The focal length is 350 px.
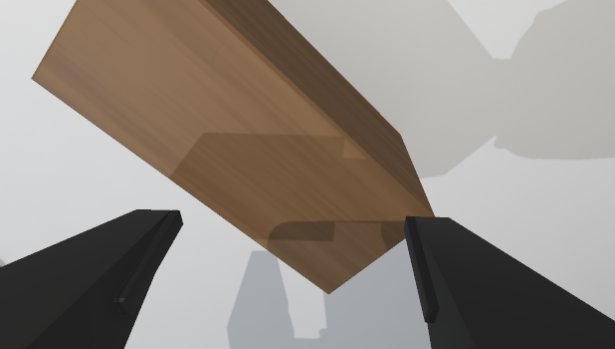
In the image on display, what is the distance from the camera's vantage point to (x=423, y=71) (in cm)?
12.3

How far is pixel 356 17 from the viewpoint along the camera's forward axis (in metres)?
0.12

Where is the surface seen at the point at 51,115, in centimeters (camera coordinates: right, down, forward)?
(-10.1, -2.4, 14.5)

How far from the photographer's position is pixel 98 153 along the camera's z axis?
0.15m

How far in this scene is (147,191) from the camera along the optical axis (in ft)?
0.52

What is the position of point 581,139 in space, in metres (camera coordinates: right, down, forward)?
(0.109, -0.014, 0.129)

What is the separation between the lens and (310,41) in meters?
0.12

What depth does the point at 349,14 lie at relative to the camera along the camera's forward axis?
11.6cm

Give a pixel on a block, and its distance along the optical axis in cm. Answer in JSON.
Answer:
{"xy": [233, 106], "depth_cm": 7.5}

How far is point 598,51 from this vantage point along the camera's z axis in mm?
113

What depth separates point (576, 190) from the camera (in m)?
0.14

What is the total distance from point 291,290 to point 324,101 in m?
0.12

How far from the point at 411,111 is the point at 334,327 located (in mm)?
126
